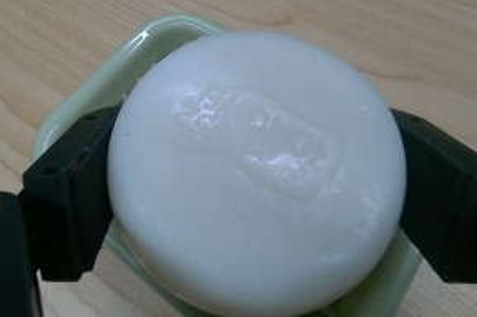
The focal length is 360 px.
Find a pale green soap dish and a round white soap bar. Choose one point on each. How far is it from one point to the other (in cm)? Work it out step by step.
Pale green soap dish: at (170, 30), depth ≈ 14.2 cm
Round white soap bar: at (258, 165), depth ≈ 7.2 cm
Difference across the image ≈ 5.1 cm
Depth difference = 14.2 − 7.2 = 7.0 cm
Straight-line distance = √(difference across the image² + depth difference²) = √(5.1² + 7.0²) = 8.7 cm
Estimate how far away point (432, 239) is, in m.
0.074
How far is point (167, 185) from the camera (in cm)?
7.3
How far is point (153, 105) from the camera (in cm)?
8.0
